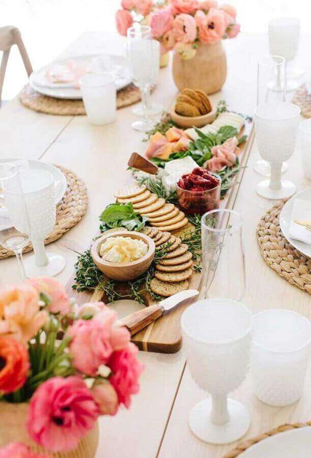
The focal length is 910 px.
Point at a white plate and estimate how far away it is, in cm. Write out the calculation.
Location: (71, 91)
Opposite edges: (31, 86), (128, 71)
Apparent size = √((128 - 31)² + (86 - 71)²) = 98 px
Real size ≈ 23.9 cm
Distance from the camera = focal length · real size / apparent size = 910 · 23.9 / 98 = 221.9 cm
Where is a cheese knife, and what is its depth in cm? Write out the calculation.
Location: (156, 310)
Opposite edges: (122, 325), (196, 290)
Apparent size = √((196 - 122)² + (325 - 290)²) = 82 px
Real size ≈ 12.6 cm
Distance from the camera = focal length · real size / apparent size = 910 · 12.6 / 82 = 139.8 cm
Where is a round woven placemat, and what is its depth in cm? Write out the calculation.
Location: (71, 104)
Opposite edges: (22, 103), (140, 98)
Apparent size = √((140 - 22)² + (103 - 98)²) = 118 px
Real size ≈ 28.1 cm
Distance from the camera = focal length · real size / apparent size = 910 · 28.1 / 118 = 216.7 cm
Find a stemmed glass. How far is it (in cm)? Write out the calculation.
Location: (143, 67)
Opposite edges: (141, 25), (145, 131)
Apparent size = √((145 - 141)² + (131 - 25)²) = 106 px
Real size ≈ 23.1 cm
Distance from the camera = focal length · real size / apparent size = 910 · 23.1 / 106 = 198.3 cm
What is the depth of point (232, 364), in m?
1.172
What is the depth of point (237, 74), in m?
2.274
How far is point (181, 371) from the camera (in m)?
1.337
